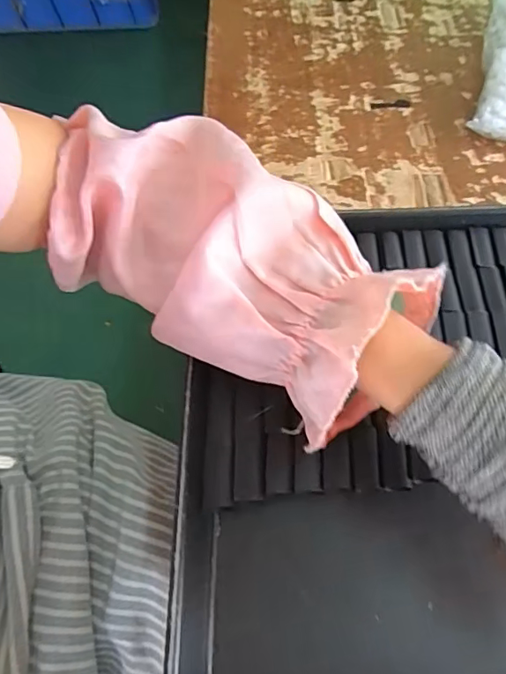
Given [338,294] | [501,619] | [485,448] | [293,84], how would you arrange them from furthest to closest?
[293,84] → [501,619] → [338,294] → [485,448]

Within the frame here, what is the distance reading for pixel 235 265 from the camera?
0.729 ft

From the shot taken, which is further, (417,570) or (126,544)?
(126,544)

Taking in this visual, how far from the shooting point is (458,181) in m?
0.35

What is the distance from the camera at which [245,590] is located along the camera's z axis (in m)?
0.26

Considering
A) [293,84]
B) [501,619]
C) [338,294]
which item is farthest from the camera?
[293,84]

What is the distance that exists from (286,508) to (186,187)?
17.0cm

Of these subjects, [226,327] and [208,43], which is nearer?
[226,327]

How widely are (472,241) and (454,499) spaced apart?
0.16 m

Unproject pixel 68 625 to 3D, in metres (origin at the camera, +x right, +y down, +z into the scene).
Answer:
(-0.110, 0.176, 0.344)

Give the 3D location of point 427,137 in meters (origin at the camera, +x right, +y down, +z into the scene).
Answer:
(0.142, -0.161, 0.377)

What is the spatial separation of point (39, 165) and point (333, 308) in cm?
15.5

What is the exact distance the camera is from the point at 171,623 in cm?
23.1

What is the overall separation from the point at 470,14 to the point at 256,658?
0.54m

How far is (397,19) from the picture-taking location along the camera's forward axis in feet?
1.46

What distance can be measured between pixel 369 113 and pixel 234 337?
10.81 inches

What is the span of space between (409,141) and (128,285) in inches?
10.01

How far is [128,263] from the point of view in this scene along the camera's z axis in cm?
25.2

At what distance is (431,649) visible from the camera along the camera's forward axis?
0.23 metres

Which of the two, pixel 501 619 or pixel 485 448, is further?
pixel 501 619

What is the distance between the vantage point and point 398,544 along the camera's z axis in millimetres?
252

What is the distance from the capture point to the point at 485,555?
0.24 metres

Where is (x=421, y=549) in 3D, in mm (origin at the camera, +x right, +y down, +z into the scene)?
(86, 105, 249)
